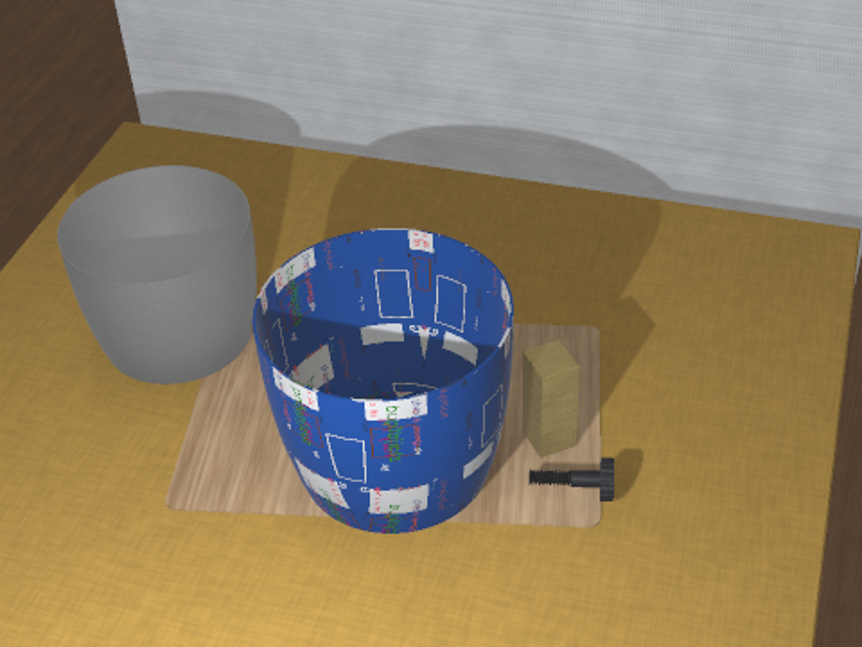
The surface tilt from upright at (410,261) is 2°.
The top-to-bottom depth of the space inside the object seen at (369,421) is 18.2 cm.
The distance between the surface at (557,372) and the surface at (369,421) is 20.1 cm.
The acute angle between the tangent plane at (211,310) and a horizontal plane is 86°.
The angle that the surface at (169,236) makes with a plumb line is 7°.
